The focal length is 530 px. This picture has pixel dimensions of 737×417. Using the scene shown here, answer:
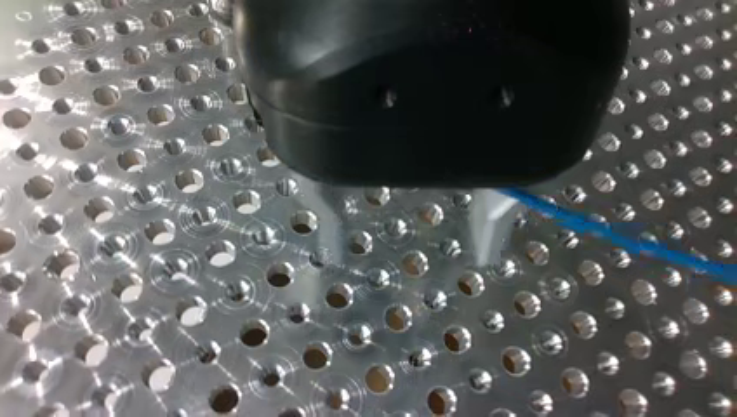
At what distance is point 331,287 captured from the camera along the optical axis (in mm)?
170

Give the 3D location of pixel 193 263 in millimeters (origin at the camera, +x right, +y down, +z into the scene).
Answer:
(-57, 12, 166)

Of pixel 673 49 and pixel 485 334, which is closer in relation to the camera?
pixel 485 334

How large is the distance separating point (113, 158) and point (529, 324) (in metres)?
0.148

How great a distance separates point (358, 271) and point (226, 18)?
11.6cm

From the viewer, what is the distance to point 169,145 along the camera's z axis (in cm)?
18.2

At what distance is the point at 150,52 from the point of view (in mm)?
196

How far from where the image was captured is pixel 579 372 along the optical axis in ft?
0.564

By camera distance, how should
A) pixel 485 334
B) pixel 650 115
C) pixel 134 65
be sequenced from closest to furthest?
pixel 485 334
pixel 134 65
pixel 650 115

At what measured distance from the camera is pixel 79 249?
0.531 feet

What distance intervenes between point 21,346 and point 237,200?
0.074 metres

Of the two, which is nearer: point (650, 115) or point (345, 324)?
point (345, 324)

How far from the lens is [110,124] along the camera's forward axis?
181mm

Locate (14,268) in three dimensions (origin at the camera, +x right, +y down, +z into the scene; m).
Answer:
(-0.106, 0.013, 0.156)

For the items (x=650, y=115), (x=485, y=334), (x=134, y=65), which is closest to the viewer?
(x=485, y=334)

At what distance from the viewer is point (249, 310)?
6.40 inches

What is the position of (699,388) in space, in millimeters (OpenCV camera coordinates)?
(108, 54, 176)

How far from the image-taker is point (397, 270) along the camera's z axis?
17.6cm

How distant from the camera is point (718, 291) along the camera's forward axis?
19.3cm

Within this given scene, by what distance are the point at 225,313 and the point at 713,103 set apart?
0.734 feet

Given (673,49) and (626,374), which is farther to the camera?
(673,49)

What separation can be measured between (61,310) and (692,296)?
208mm

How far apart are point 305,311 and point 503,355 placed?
6.5cm
